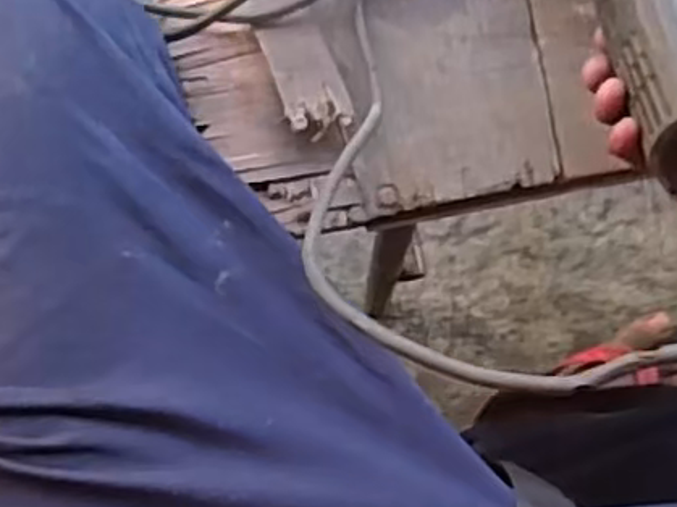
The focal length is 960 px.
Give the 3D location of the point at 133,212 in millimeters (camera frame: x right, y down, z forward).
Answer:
(-95, -18, 432)

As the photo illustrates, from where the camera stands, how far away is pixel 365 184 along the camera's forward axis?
53.0 centimetres

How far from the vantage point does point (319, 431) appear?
1.380 feet

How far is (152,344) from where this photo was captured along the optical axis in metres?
0.413

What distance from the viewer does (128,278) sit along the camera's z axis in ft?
1.381

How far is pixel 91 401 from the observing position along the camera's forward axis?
394 millimetres

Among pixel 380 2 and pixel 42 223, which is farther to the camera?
pixel 380 2

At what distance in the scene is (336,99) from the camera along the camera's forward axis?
1.730ft

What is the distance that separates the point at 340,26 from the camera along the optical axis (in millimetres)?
546

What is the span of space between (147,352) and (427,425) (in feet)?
0.427

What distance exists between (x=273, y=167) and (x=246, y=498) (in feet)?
0.666

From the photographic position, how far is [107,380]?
39.9 centimetres

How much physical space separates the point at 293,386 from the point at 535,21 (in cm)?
24.7

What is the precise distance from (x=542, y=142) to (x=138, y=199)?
21.9 centimetres

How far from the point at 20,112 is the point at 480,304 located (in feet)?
1.838

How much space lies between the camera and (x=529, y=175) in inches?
20.57

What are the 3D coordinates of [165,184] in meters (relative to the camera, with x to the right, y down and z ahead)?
(-0.081, -0.031, 0.440)

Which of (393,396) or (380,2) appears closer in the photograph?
(393,396)

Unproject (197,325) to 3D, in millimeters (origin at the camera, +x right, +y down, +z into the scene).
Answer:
(-65, 33, 425)

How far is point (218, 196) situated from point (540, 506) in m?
0.203
